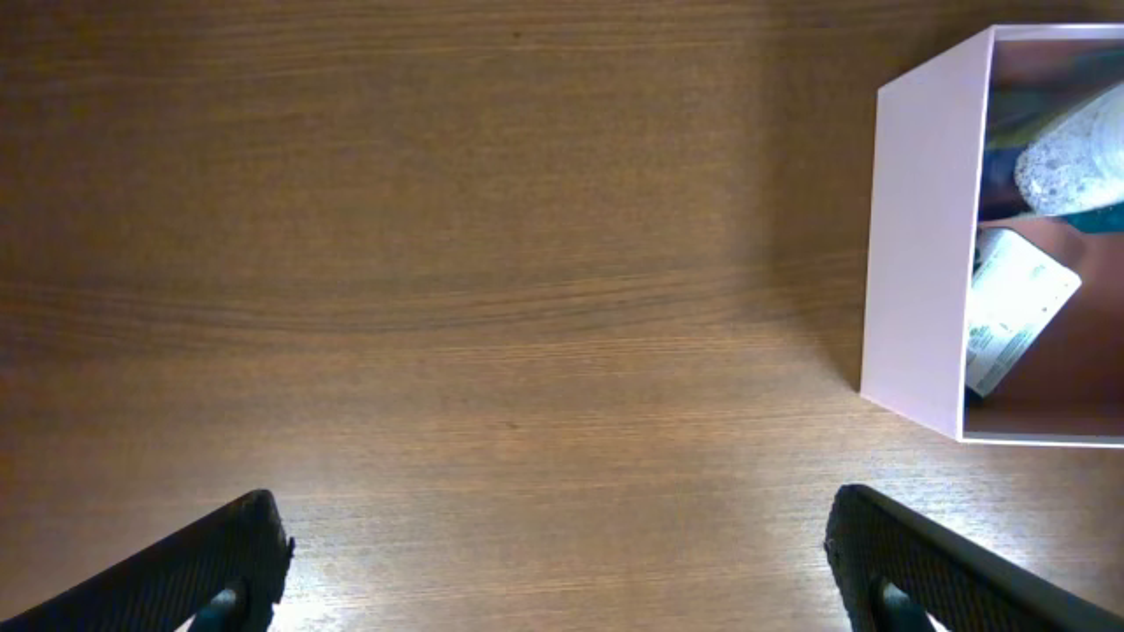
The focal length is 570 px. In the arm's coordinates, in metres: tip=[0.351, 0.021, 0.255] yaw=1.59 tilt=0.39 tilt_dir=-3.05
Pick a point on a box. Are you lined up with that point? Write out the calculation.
Box: pixel (1056, 404)
Spot straight below the gripper: (575, 343)
Offset right in the image ≈ 0.296 m
Offset up in the image ≈ -0.033 m
Image right, in the arm's axes = (cos(yaw), sin(yaw)) = (cos(1.59), sin(1.59)) = (-0.019, 1.000)
Image up, in the arm's axes = (-sin(yaw), cos(yaw)) = (-1.000, -0.019)
Move = offset right × image right + offset up × image up = 0.296 × (-0.019, 1.000) + (-0.033) × (-1.000, -0.019) = (0.027, 0.297) m
New position = tip + move = (0.351, 0.021) + (0.027, 0.297) = (0.378, 0.318) m
Distance to move = √(0.027² + 0.297²) = 0.298 m
Lined up (within 0.02 m)? 0.298 ≥ 0.02, so no
